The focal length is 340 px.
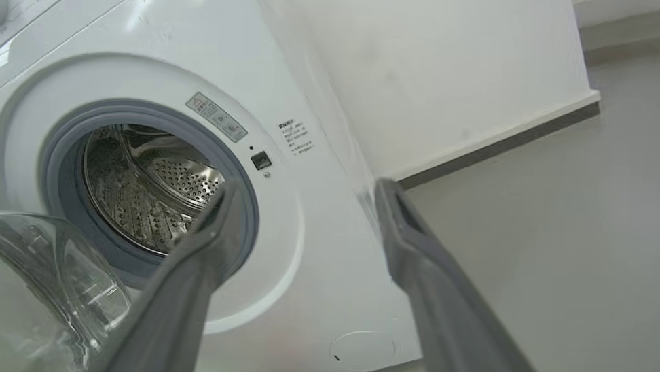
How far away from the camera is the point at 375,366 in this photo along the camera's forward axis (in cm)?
66.4

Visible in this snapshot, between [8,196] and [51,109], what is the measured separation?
19.5 centimetres

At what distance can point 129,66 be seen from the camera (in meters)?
0.40

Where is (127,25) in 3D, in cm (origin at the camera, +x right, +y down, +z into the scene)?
(-23.8, -18.9, 36.5)

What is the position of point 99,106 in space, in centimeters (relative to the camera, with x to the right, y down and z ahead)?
(-31.4, -10.8, 42.5)

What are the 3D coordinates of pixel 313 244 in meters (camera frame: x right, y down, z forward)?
(-0.027, 0.089, 0.516)

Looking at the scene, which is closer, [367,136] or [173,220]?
[173,220]

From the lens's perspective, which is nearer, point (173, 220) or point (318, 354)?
point (318, 354)

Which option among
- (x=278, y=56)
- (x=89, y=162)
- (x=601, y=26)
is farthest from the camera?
(x=601, y=26)

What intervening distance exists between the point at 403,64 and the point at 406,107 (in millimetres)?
126

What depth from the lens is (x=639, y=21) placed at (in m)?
1.26

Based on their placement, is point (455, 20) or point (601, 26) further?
point (601, 26)

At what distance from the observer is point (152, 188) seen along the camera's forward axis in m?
0.88

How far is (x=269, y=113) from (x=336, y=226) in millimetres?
191

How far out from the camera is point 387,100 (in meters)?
1.01

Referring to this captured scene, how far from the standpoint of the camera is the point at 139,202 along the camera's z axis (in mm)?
805

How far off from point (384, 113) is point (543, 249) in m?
0.54

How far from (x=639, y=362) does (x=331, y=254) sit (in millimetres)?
488

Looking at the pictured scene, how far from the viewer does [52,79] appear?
40.4 centimetres

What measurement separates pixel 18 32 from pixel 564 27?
1.21 m

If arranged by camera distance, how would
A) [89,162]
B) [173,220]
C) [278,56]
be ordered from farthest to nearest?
[173,220], [89,162], [278,56]

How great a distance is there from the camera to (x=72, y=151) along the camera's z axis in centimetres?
47.4

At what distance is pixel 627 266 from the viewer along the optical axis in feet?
2.13
